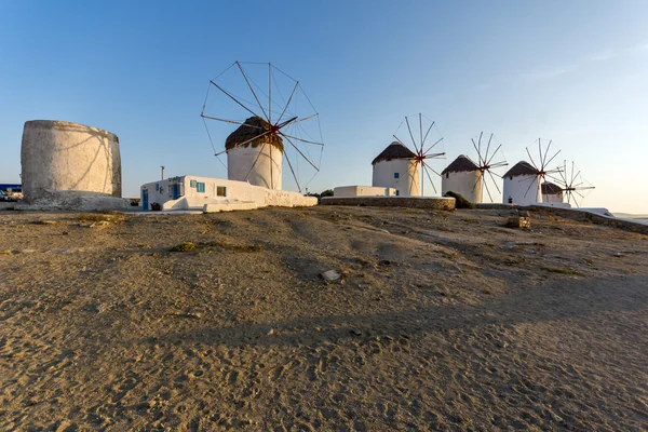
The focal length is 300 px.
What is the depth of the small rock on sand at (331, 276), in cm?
515.6
